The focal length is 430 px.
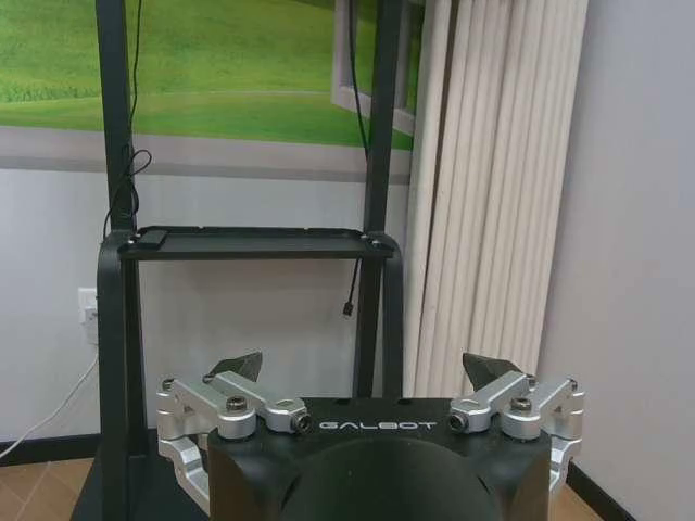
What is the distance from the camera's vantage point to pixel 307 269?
1063 millimetres

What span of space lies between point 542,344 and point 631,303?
0.290 m

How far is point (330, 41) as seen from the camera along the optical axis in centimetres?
94.6

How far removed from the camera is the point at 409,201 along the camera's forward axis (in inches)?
39.70

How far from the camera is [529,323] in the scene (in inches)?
42.16

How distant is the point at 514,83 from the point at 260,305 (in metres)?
0.776

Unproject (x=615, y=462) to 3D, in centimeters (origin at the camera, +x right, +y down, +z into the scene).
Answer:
(59.9, 43.5, 92.5)

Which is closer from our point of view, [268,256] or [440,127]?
[268,256]

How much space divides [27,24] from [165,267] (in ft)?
1.758

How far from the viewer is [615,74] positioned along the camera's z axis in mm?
905

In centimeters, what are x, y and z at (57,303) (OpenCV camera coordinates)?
(-63.7, 8.6, 94.3)

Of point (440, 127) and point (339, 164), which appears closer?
point (440, 127)

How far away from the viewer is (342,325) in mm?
1123

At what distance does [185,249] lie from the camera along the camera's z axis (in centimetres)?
70.3

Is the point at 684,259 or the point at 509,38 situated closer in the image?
the point at 684,259

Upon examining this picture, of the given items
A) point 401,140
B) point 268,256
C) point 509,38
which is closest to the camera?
point 268,256

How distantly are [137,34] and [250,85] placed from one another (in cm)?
23.8

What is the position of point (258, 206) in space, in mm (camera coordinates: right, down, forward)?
(-195, -136, 999)

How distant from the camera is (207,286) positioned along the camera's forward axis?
101.4 cm

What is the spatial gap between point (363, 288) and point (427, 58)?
52.5cm

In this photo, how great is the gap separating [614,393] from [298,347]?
2.419 feet

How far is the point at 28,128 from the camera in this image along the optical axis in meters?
0.851

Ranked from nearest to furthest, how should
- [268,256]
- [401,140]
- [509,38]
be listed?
1. [268,256]
2. [509,38]
3. [401,140]
